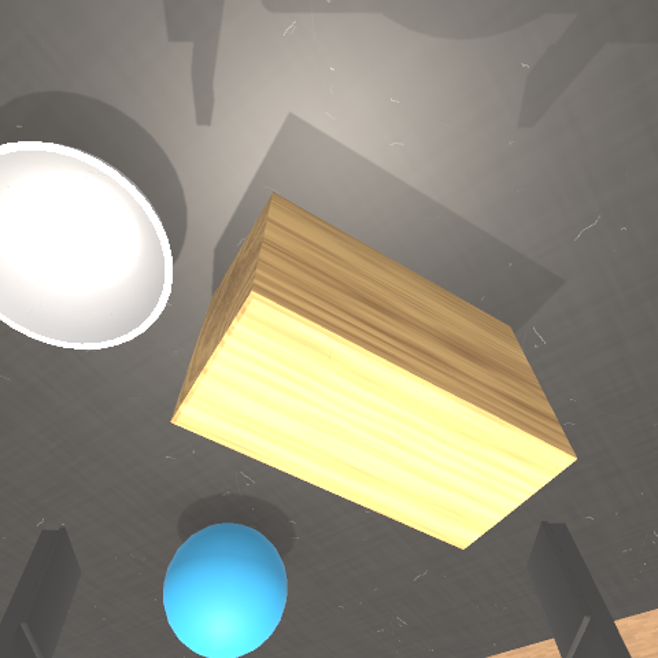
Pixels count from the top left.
(1) Nearer to the end effector: the ball or the block?
1: the block 2: the ball
Solution: 1
(2) Can you tell me the distance from the gripper's fingers to the bowl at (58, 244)?
1: 9.5cm 2: 4.8cm 3: 18.7cm 4: 36.7cm
Solution: 3
(3) For alignment with pixel (52, 302), would you move the gripper left or right?
1: right 2: left
Solution: 2
(4) How far should the hand move laterally to line up with pixel (102, 572)?
1: 13.4cm to the left 2: 13.4cm to the right
Solution: 1
(5) how far forward along the approach axis is pixel (362, 529) relative to the finger tips
1: 15.4cm 2: 3.3cm 3: 7.2cm
Solution: 1
(6) Tell me which way, left or right, the TCP should go for pixel (362, 529).
1: left 2: right
Solution: 2
(7) How much does the wrist need to advance for the fingertips to be even with pixel (102, 572)?
1: 11.4cm 2: 16.3cm 3: 23.2cm 4: 8.0cm
Solution: 2
(8) Is pixel (52, 302) still farther away than 30cm along the line the tool tip is pointing?
1: No 2: Yes
Solution: 1
